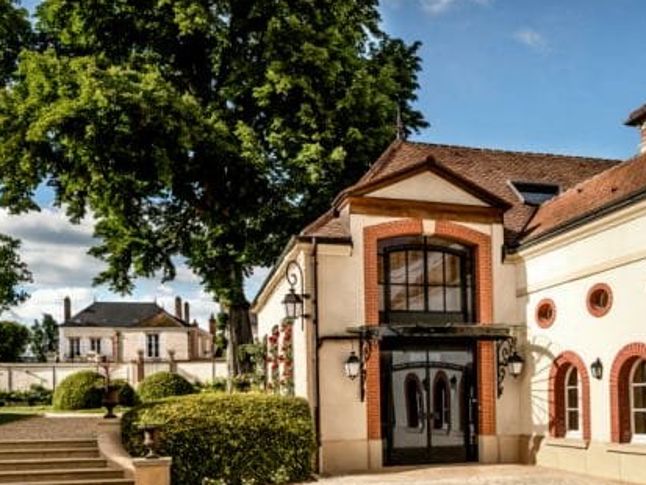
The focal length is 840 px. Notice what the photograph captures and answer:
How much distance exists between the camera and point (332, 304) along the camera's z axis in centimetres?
1633

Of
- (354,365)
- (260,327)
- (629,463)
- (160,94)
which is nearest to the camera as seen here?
(629,463)

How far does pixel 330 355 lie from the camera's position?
16.2 m

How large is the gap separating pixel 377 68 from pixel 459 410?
9.26 meters

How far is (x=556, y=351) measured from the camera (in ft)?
50.7

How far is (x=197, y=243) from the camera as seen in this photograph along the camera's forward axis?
2170 centimetres

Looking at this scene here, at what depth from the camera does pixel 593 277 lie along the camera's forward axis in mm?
14324

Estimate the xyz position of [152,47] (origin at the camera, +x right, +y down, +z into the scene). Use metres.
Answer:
(-3.95, -4.69, 21.30)

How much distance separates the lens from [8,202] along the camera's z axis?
21.8 m

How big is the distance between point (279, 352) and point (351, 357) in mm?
3143

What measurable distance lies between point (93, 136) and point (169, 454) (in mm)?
8123

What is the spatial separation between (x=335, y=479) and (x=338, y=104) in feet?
28.8

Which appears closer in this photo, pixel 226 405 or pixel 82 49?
pixel 226 405

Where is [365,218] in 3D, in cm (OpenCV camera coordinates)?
(85, -47, 1662)

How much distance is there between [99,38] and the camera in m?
21.3

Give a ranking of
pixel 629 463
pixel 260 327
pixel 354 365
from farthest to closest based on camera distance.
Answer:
pixel 260 327 → pixel 354 365 → pixel 629 463

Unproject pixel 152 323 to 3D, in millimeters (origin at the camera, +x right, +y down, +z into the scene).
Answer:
(-13428, 6495, 74304)

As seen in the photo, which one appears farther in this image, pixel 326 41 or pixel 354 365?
pixel 326 41

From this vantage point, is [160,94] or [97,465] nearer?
[97,465]

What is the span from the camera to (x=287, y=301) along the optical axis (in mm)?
16120

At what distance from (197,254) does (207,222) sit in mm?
957

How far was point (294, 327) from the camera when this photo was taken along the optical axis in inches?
664

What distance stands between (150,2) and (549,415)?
43.7 ft
